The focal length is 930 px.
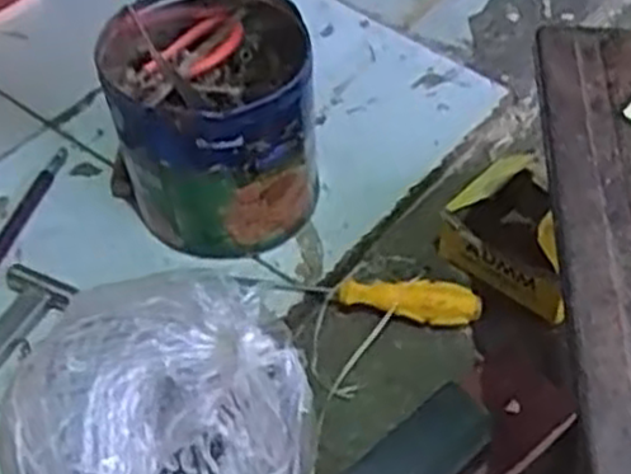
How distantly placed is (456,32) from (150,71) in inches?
13.75

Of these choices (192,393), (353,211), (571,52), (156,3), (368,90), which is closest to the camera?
(192,393)

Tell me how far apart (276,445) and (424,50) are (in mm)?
511

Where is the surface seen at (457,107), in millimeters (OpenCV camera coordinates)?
(130, -118, 847)

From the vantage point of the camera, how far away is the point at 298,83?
25.07 inches

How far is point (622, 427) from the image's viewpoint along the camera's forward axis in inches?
14.95

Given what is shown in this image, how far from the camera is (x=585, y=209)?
46.3cm

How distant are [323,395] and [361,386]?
1.15 inches

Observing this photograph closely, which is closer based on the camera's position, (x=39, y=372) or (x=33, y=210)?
(x=39, y=372)

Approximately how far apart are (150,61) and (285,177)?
131 millimetres

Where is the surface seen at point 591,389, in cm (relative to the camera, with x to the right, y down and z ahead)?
(11.9, 6.6, 39.4)

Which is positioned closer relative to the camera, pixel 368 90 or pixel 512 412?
pixel 512 412

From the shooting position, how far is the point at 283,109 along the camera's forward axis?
2.127ft

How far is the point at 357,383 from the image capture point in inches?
26.52

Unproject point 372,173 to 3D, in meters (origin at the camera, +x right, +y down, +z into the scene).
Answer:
(0.049, -0.055, 0.803)

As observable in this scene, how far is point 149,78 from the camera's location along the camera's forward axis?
2.349 ft

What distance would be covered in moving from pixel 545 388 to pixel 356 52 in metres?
0.40

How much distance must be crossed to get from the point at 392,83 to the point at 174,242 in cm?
27.4

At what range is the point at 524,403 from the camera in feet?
2.09

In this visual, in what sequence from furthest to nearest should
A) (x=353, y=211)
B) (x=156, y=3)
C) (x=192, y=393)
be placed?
(x=353, y=211)
(x=156, y=3)
(x=192, y=393)

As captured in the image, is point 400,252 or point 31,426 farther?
point 400,252

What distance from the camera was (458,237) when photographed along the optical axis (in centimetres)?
73.5

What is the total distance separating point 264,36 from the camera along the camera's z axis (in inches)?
29.97
